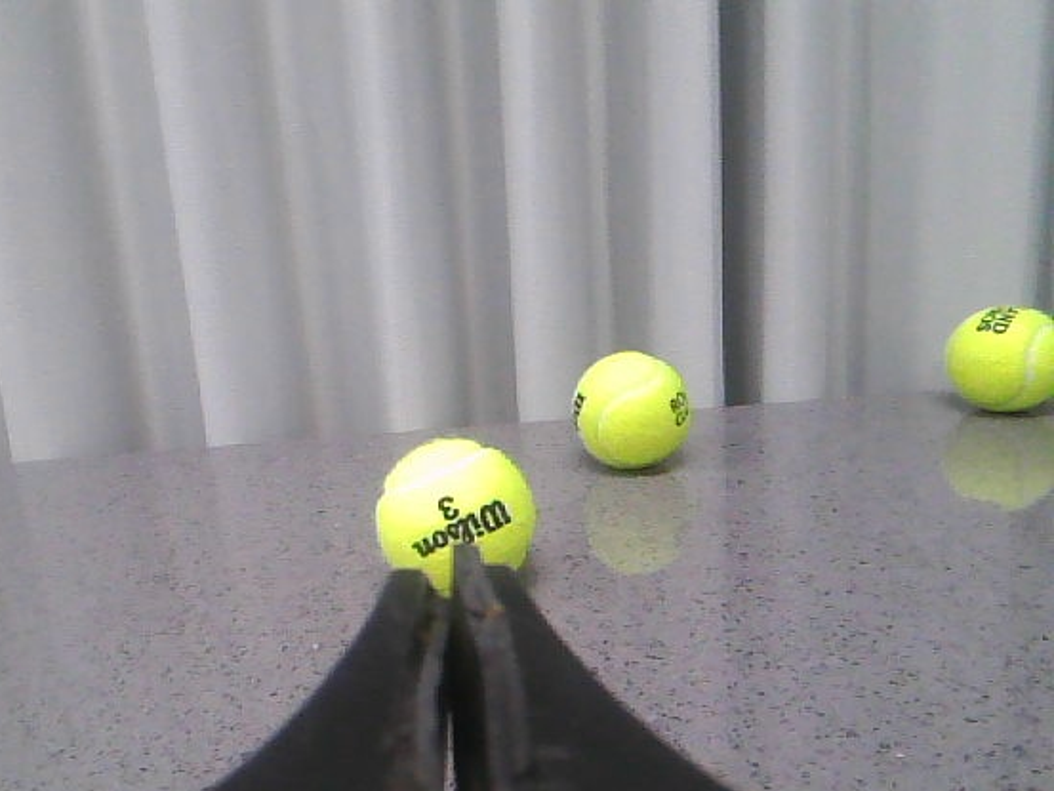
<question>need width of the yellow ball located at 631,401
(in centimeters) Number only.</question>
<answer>6</answer>
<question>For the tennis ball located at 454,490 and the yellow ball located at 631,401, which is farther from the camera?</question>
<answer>yellow ball</answer>
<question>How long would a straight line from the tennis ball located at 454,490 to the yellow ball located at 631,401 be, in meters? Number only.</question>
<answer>0.18</answer>
